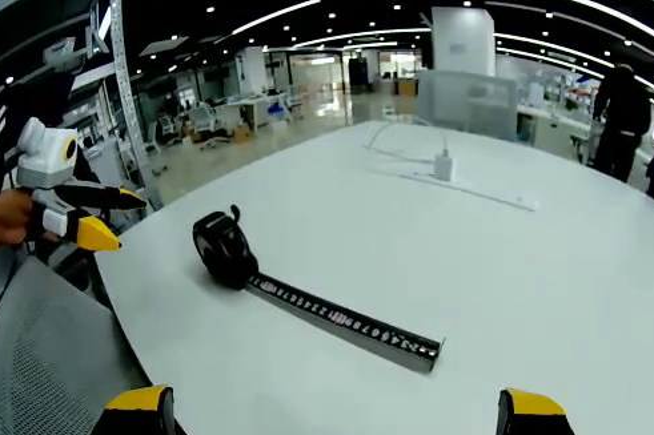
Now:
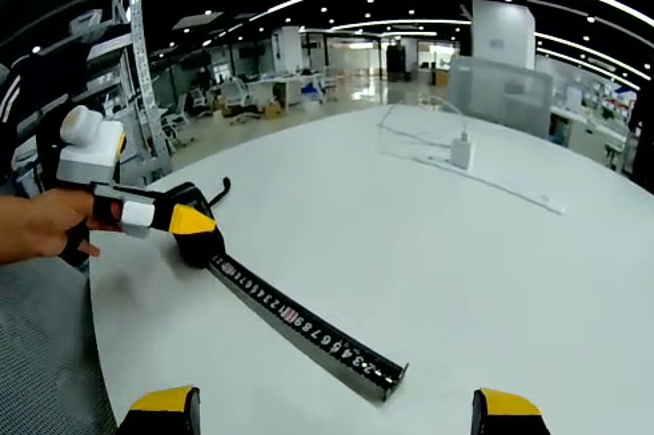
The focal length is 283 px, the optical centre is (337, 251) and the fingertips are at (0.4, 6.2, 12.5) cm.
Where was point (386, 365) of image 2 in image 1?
[427, 343]
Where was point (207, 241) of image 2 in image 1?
[242, 265]
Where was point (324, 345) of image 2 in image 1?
[375, 336]
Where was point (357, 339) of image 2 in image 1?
[400, 328]
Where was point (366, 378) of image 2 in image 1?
[416, 355]
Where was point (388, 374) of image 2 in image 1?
[430, 349]
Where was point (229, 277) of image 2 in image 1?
[272, 294]
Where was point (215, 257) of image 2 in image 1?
[251, 278]
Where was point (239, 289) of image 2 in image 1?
[284, 303]
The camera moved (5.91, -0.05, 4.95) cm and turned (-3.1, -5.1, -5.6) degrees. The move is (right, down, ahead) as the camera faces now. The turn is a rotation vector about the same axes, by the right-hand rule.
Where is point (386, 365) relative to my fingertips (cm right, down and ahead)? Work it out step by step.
Same point in image 1: (427, 343)
Lens distortion: too large to triangulate
Estimated depth ≈ 17.8 cm
Right of the camera ≈ 3.3 cm
Down from the camera ≈ 7.7 cm
Offset = (right, down, depth) − fingertips = (3.3, 7.7, 17.8) − (0.4, 6.2, 12.5) = (2.9, 1.5, 5.3) cm
Between the fingers? no
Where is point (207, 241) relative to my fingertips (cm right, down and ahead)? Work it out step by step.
Same point in image 1: (242, 265)
Lens distortion: too large to triangulate
Estimated depth ≈ 28.1 cm
Right of the camera ≈ -13.9 cm
Down from the camera ≈ -1.1 cm
Offset = (right, down, depth) − fingertips = (-13.9, -1.1, 28.1) − (0.4, 6.2, 12.5) = (-14.3, -7.3, 15.6) cm
Between the fingers? no
